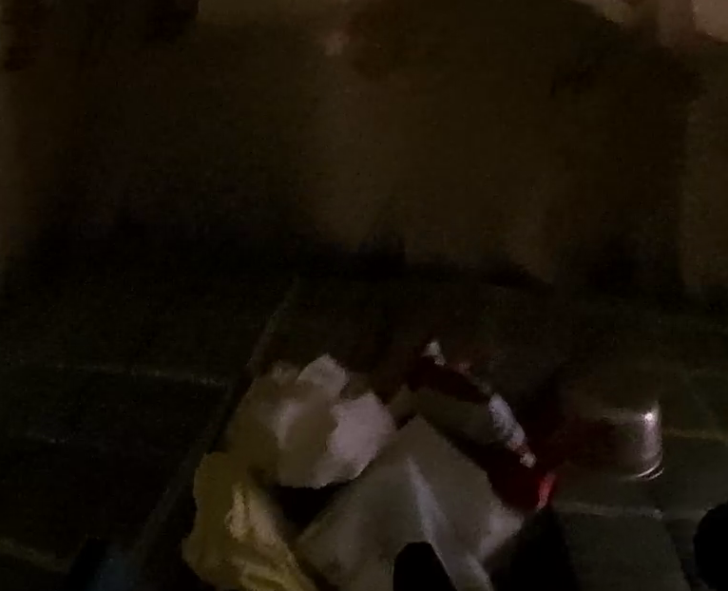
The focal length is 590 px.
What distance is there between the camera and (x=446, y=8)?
22.78 inches

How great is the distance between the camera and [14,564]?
0.862 ft

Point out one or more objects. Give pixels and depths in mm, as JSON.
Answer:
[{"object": "small round metal container", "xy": [620, 428], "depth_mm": 391}, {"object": "dark checked bedcover", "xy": [2, 480], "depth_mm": 328}, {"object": "pale yellow folded cloth", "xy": [244, 546], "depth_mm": 229}]

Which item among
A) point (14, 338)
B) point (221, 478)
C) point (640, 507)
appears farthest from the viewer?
point (14, 338)

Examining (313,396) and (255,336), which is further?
(255,336)

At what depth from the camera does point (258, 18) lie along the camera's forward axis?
562mm

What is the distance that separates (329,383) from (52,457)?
214mm

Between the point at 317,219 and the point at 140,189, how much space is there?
20.9cm

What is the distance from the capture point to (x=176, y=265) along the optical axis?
0.68m

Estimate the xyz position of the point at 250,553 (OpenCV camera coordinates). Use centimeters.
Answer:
(-4.7, 11.0, 23.0)

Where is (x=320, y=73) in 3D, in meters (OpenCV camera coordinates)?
(-0.038, -0.236, 0.592)

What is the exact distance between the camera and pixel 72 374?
1.522ft

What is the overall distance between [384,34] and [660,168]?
1.090ft

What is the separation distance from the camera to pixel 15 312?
0.58 metres

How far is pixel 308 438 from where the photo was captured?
253mm

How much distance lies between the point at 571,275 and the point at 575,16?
0.30m

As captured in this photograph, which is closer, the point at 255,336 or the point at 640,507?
the point at 640,507

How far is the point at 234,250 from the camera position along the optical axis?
2.189 ft
